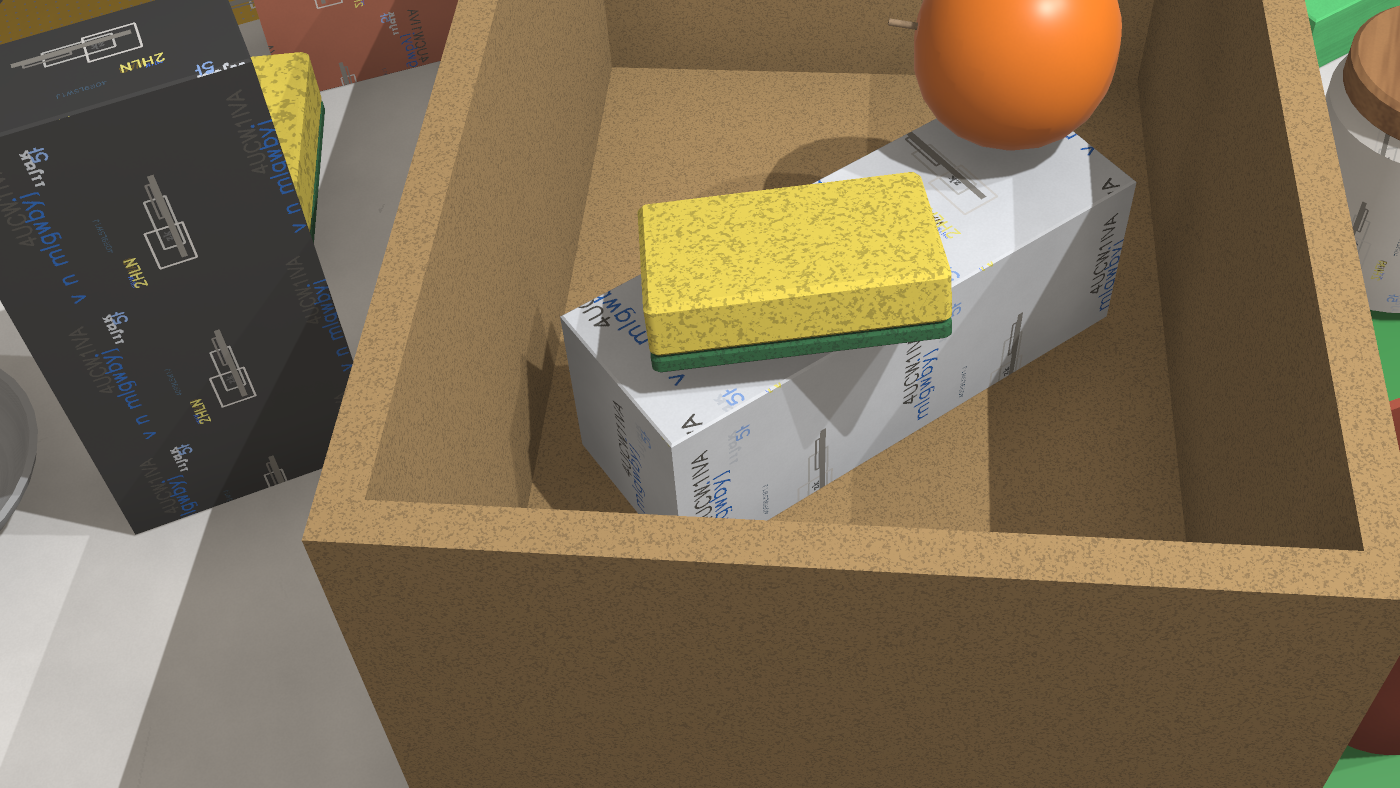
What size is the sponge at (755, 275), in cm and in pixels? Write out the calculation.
Physical size ~ 9.5 cm
Endpoints: (642, 289), (944, 253)
Size in pixels = sqrt((944 - 642)**2 + (289 - 253)**2) = 304 px
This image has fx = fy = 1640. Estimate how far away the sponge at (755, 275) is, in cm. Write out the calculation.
Depth = focal length * physical size / size in pixels = 1640 * 9.5 / 304 = 51.2 cm
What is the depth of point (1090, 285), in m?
0.613
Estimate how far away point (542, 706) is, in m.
0.447
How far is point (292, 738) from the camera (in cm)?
54.7
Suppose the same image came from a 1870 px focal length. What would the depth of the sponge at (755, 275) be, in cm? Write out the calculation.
Depth = focal length * physical size / size in pixels = 1870 * 9.5 / 304 = 58.4 cm
